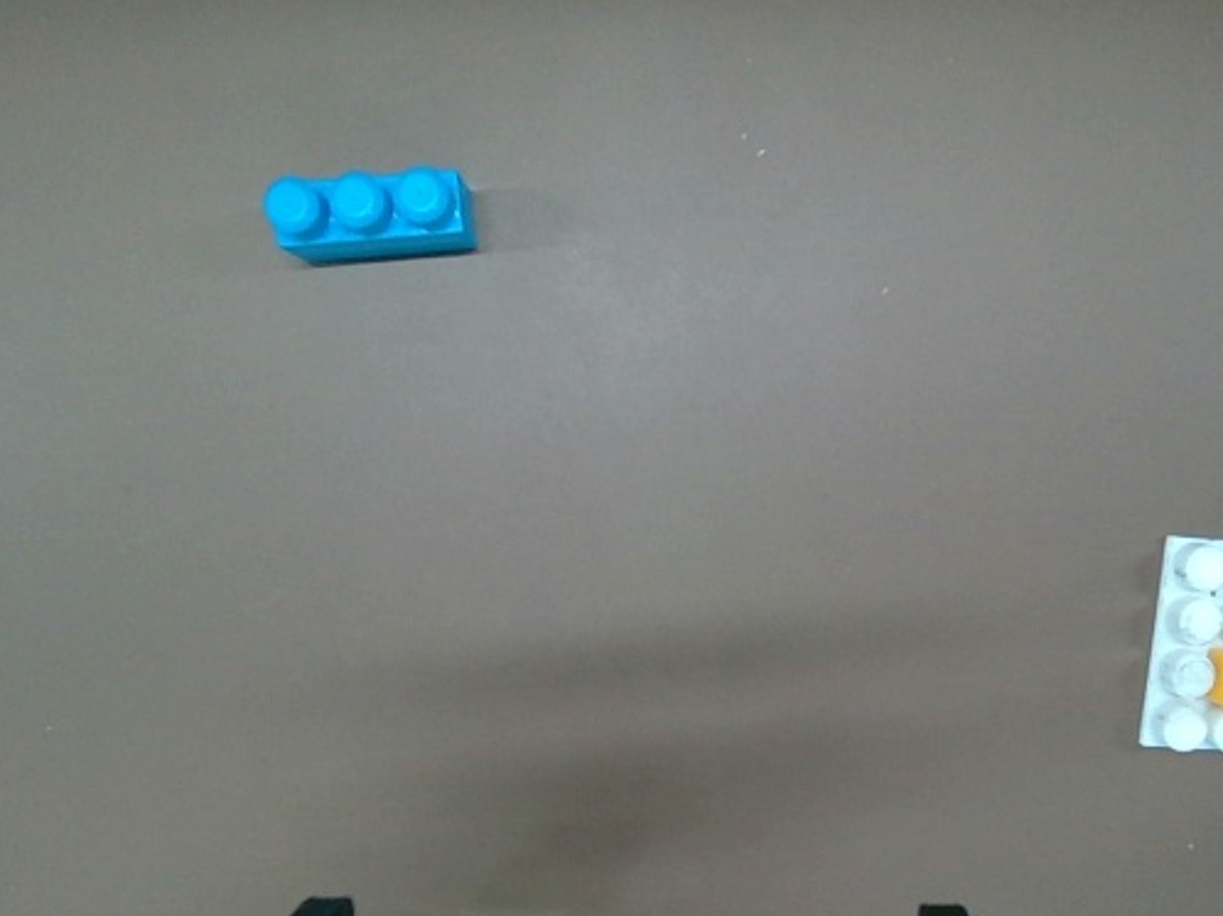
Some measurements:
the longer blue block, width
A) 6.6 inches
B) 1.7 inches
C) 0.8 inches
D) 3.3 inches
B
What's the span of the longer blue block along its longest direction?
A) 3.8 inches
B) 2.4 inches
A
